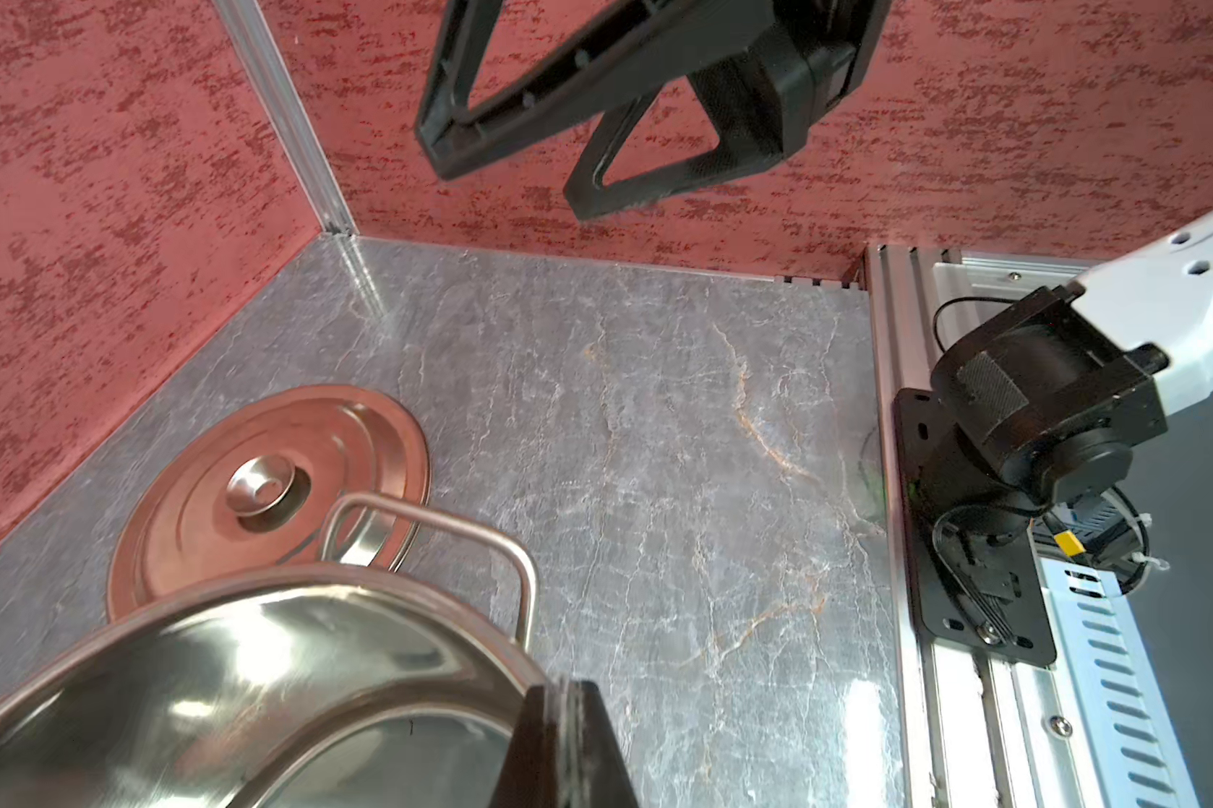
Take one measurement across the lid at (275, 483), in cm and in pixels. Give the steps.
Physical size: about 26.3 cm
Edge pixels: (125, 528), (424, 439)
Apparent size = sqrt((424 - 125)^2 + (528 - 439)^2) = 312 px
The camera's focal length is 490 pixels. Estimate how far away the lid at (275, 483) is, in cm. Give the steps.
Depth = focal length * physical size / apparent size = 490 * 26.3 / 312 = 41.3 cm
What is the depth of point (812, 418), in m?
0.417
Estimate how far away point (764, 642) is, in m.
0.318
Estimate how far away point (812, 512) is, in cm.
36.7
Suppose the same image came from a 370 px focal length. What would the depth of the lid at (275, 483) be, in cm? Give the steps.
Depth = focal length * physical size / apparent size = 370 * 26.3 / 312 = 31.2 cm
